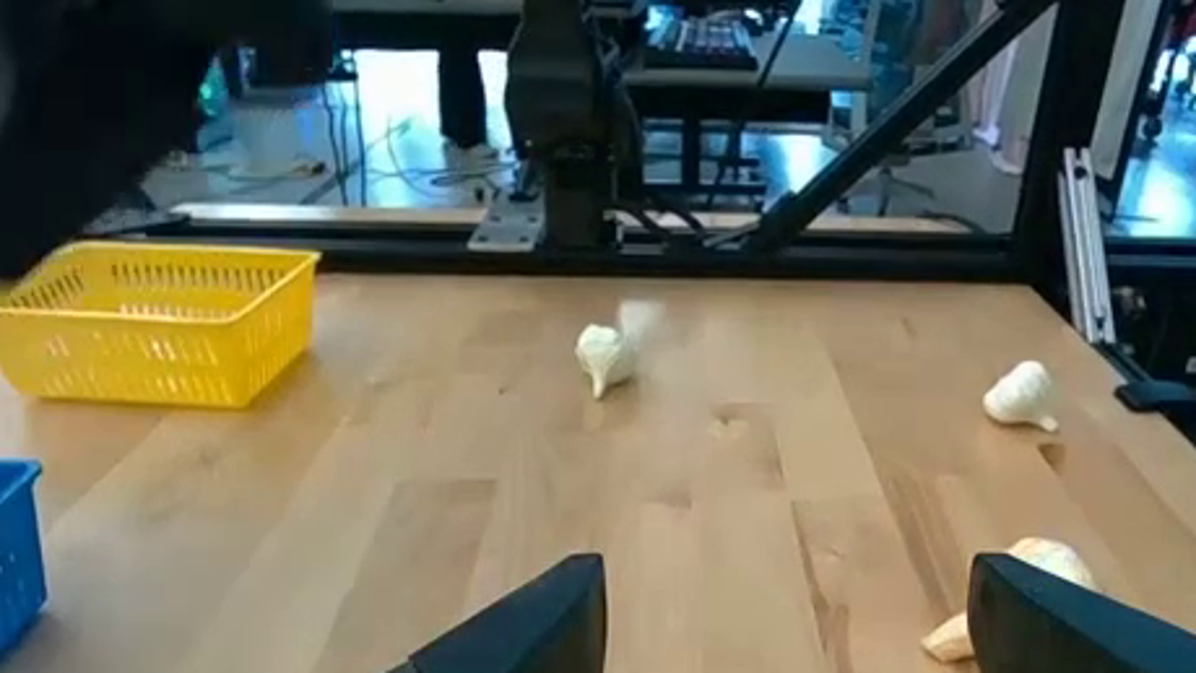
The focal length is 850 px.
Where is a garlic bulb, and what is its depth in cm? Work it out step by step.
Pixel: (1023, 396)
Edge pixels: (986, 396), (1051, 396)
Size in the image = 1051 - 986 = 65 px
Real size ≈ 3.6 cm
Distance = focal length · real size / size in the image = 850 · 3.6 / 65 = 47.1 cm
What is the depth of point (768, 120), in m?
1.164
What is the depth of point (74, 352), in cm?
43.3
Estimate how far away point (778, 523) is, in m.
0.388
